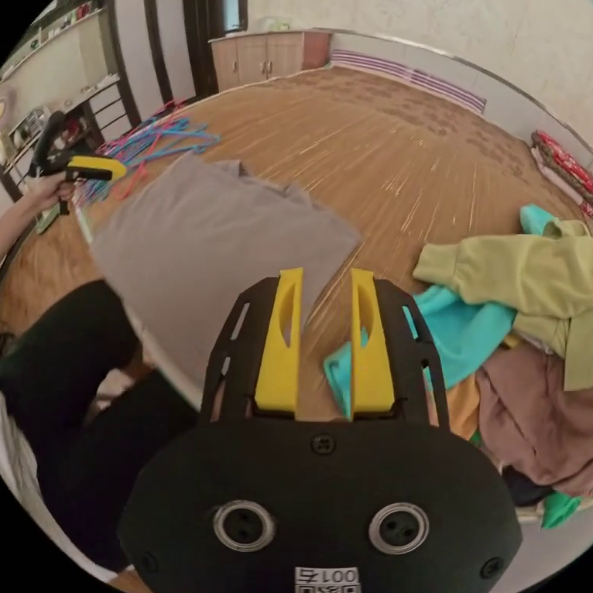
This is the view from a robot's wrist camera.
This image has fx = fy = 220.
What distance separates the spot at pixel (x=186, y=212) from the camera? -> It's roughly 36.7 centimetres from the lens.
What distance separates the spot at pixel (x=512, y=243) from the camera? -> It's roughly 21.4 centimetres from the lens.
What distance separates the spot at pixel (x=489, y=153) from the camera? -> It's roughly 56.3 centimetres from the lens.
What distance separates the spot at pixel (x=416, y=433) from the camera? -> It's roughly 4.6 centimetres from the lens.
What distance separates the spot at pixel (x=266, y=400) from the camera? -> It's roughly 6.5 centimetres from the lens.
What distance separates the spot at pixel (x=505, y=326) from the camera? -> It's roughly 20.3 centimetres from the lens.
